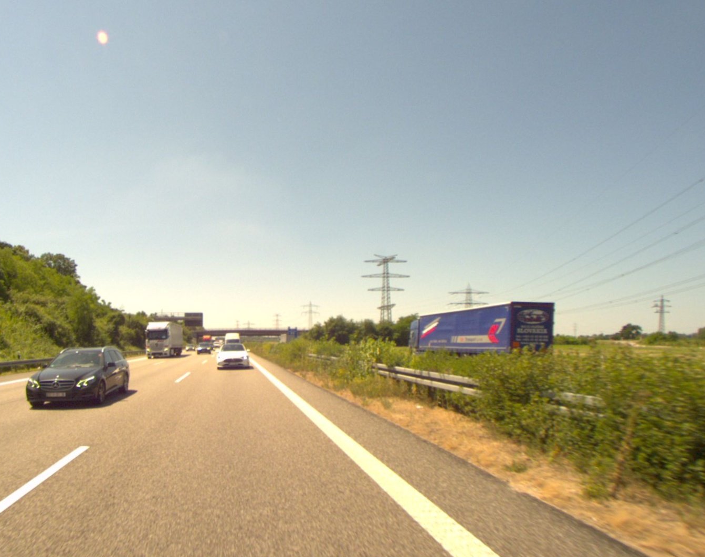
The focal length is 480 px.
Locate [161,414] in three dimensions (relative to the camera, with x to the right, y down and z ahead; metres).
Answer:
(-4.32, 3.07, 9.90)

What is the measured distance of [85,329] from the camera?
50463 mm

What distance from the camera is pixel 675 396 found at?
5152mm

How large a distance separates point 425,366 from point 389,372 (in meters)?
2.41

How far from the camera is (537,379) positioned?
7.41 meters

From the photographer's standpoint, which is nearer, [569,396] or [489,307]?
[569,396]

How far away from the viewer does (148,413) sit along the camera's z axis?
1013 cm

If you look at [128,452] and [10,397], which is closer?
[128,452]

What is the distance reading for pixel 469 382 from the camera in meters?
9.15

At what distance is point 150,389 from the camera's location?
15431 mm

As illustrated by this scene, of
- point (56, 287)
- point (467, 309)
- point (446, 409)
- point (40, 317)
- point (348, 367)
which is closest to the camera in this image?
point (446, 409)

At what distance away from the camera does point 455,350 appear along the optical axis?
123 ft

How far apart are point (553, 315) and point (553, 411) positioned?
23632 millimetres

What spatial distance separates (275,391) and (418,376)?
5.34m

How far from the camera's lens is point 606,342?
7.79 metres

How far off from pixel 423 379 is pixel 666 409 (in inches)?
246

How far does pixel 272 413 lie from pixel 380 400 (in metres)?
2.89

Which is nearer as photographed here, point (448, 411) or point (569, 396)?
point (569, 396)

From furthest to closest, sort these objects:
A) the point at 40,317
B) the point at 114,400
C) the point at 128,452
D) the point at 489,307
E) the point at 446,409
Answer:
the point at 40,317, the point at 489,307, the point at 114,400, the point at 446,409, the point at 128,452

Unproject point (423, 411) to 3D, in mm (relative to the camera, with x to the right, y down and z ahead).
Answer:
(1396, 2831, 10512)

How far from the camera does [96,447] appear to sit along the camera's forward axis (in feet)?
21.8

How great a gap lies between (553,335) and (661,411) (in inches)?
996

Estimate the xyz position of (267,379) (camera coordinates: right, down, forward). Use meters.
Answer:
(-3.56, 4.17, 19.27)
